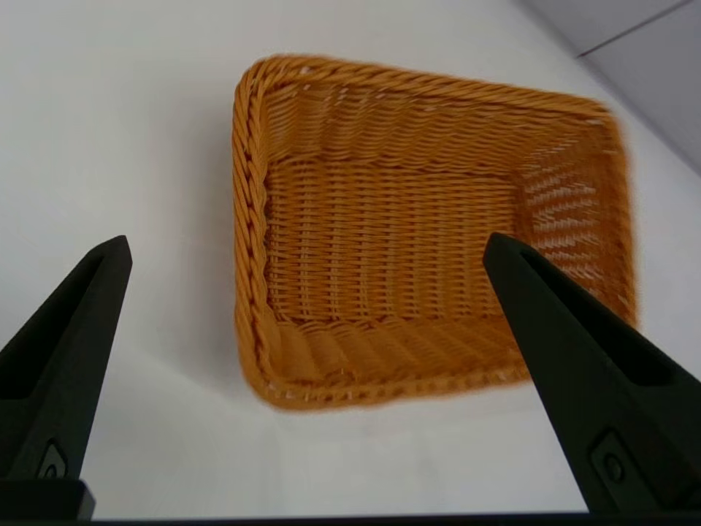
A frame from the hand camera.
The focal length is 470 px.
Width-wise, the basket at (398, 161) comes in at 21.2 centimeters.
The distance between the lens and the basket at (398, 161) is 38.5 centimeters.
